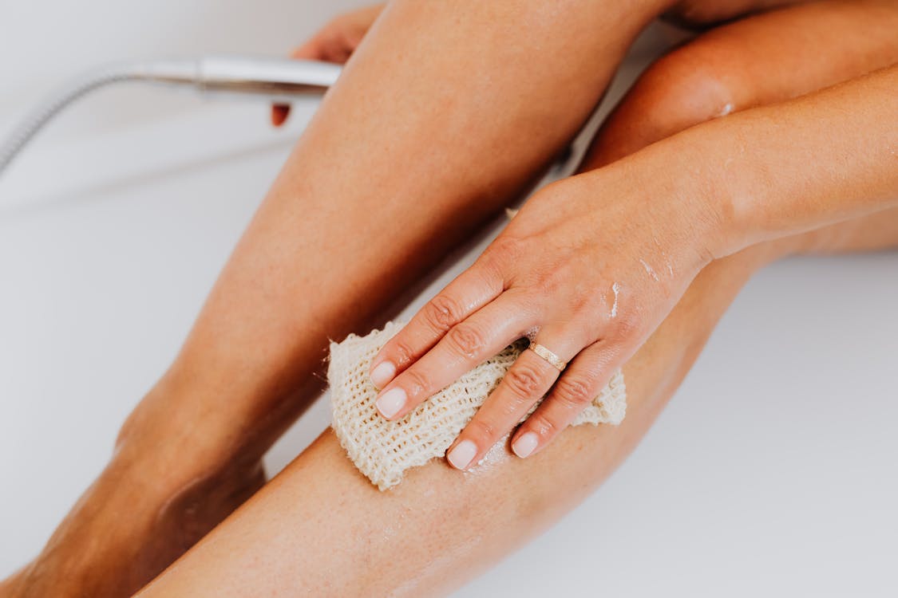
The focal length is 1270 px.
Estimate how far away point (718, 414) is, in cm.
72.6
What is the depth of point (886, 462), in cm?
69.2
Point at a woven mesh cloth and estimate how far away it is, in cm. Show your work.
Position in the image: (430, 416)
Endpoints: (333, 413), (624, 397)
Span in pixels = √((624 − 333)² + (413 − 397)²) = 291 px
Real span ≈ 12.8 cm
Distance = focal length × real span / span in pixels = 1270 × 12.8 / 291 = 55.9 cm
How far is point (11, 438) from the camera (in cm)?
77.6
